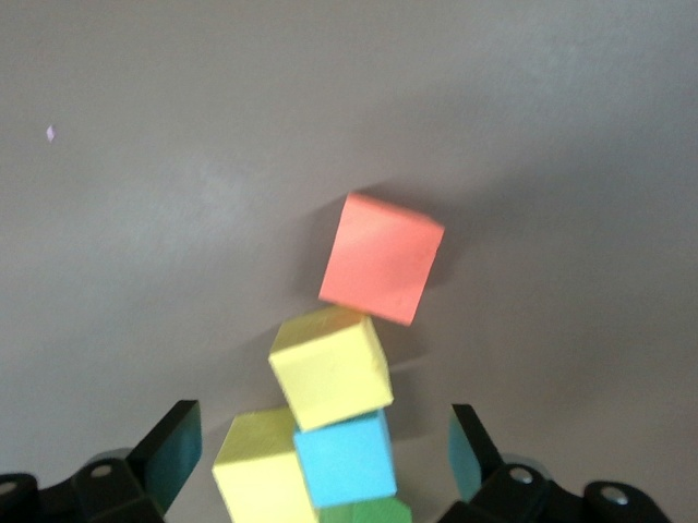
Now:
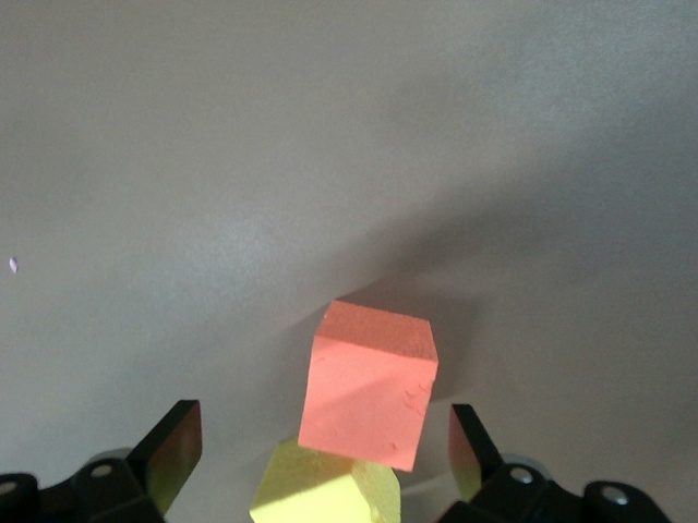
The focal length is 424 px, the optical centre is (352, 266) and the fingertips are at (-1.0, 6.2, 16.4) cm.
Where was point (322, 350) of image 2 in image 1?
[350, 212]
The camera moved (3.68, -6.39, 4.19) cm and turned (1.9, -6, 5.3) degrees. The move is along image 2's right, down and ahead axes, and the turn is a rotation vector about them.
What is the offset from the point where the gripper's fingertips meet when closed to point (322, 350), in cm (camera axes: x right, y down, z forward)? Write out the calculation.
Match in image 1: (350, 212)
Lens distortion: small
Corrected for the turn = (350, 212) rotated by (-1.9, 6, -5.3) degrees = (390, 224)
Parallax in y = 224 - 350 = -126 px
Pixels from centre = 224 - 266 = -42 px
Depth = (focal length * move down - pixels from centre * move ahead) / parallax = (424 * (-6.39) - (-42) * 4.19) / (-126) = (-2709.36 - (-175.98)) / (-126) = -2533.38 / (-126) = 20.1 cm
Right of the camera = (x - centre x) * depth / focal length = (322 - 352) * 20.1 / 424 = -1.4 cm
Down from the camera = (y - centre y) * depth / focal length = (350 - 266) * 20.1 / 424 = 4.0 cm
Offset = (right, down, depth) - fingertips = (-1.4, 4.0, 20.1) - (-1.0, 6.2, 16.4) = (-0.4, -2.2, 3.7) cm
Between the fingers? no
